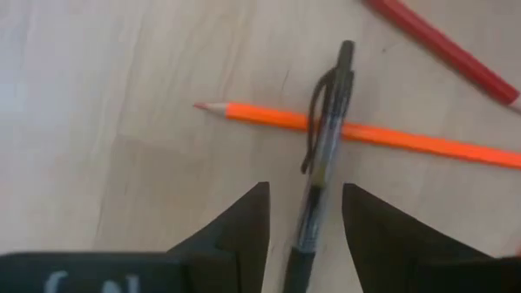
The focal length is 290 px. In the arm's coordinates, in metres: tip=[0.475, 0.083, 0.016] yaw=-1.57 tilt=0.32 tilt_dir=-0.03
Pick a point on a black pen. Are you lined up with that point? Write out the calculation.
Black pen: pixel (323, 139)
Where the gripper would land: (301, 194)
Offset right in the image ≈ 0.010 m
Offset up in the image ≈ 0.026 m
Image right, in the arm's axes = (cos(yaw), sin(yaw)) = (cos(-1.57), sin(-1.57)) = (0.001, -1.000)
Image up, in the arm's axes = (-sin(yaw), cos(yaw)) = (1.000, 0.001)
Move = offset right × image right + offset up × image up = 0.010 × (0.001, -1.000) + 0.026 × (1.000, 0.001) = (0.026, -0.010) m
New position = tip + move = (0.475, 0.083) + (0.026, -0.010) = (0.501, 0.073) m
Distance to move = √(0.026² + (-0.010)²) = 0.028 m
Lined up (within 0.02 m)? 0.028 ≥ 0.02, so no
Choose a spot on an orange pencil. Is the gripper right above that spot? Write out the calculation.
Orange pencil: pixel (417, 139)
Where the gripper would land: (301, 194)
Offset right in the image ≈ 0.052 m
Offset up in the image ≈ 0.026 m
Image right, in the arm's axes = (cos(yaw), sin(yaw)) = (cos(-1.57), sin(-1.57)) = (0.001, -1.000)
Image up, in the arm's axes = (-sin(yaw), cos(yaw)) = (1.000, 0.001)
Move = offset right × image right + offset up × image up = 0.052 × (0.001, -1.000) + 0.026 × (1.000, 0.001) = (0.026, -0.052) m
New position = tip + move = (0.475, 0.083) + (0.026, -0.052) = (0.501, 0.031) m
Distance to move = √(0.026² + (-0.052)²) = 0.058 m
Lined up (within 0.02 m)? 0.058 ≥ 0.02, so no
